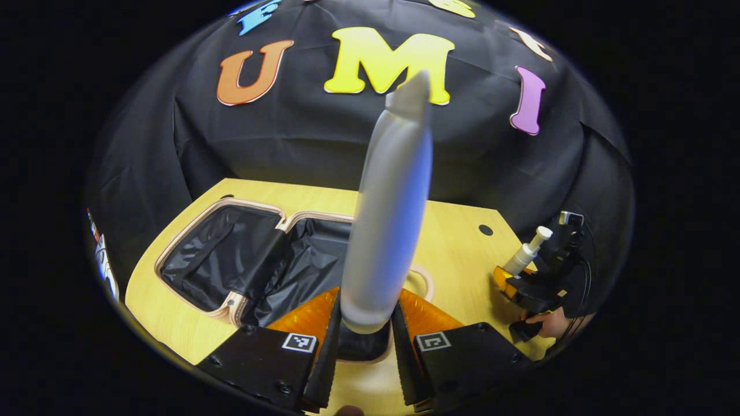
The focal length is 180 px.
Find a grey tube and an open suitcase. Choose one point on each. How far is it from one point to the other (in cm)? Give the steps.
Grey tube: pixel (389, 214), depth: about 8.0 cm
Open suitcase: pixel (254, 259), depth: about 25.7 cm
Offset in the image plane: about 22.0 cm
Depth offset = 25.7 - 8.0 = 17.7 cm
Straight-line distance = sqrt(offset in the image plane^2 + depth offset^2) = sqrt(22.0^2 + 17.7^2) = 28.2 cm
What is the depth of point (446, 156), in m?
0.512
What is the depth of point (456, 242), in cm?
45.4
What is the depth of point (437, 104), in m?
0.409
